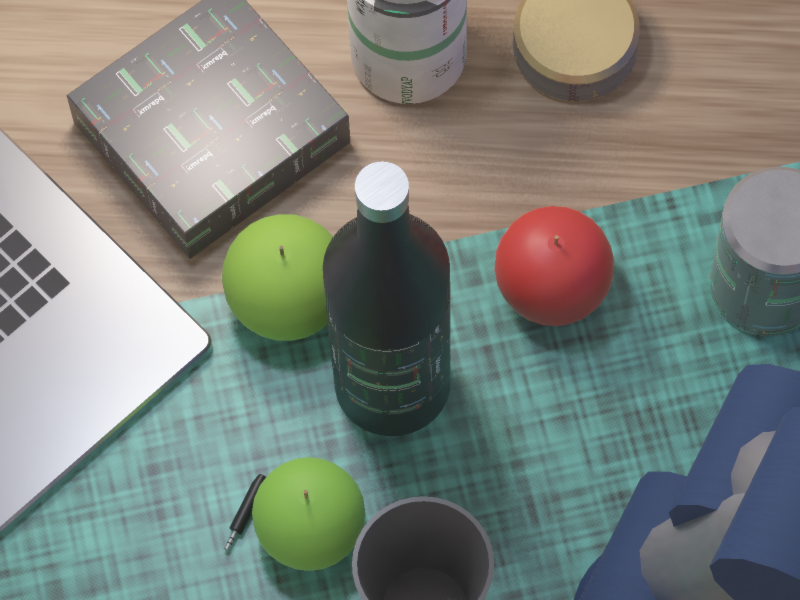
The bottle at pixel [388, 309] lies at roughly 5.7 ft from the camera.
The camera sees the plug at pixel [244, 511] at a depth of 6.2 ft.
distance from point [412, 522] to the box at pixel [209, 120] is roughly 1.1 ft
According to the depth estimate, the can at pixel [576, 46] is 6.5 ft from the camera.
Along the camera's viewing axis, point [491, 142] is 6.5 ft out.
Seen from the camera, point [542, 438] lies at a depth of 6.3 ft.
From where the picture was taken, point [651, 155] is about 6.5 ft away.
